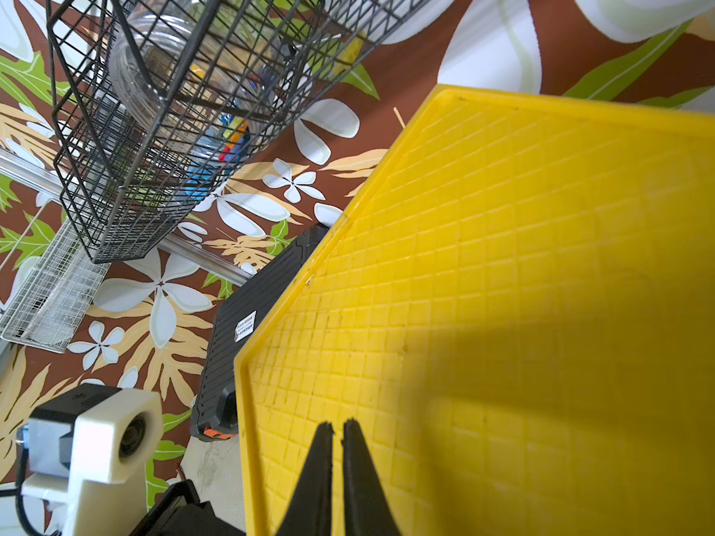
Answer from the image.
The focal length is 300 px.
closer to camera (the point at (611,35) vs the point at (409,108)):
the point at (611,35)
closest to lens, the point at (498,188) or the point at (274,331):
the point at (498,188)
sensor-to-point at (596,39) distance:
0.24 metres
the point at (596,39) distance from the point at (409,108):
0.15 metres
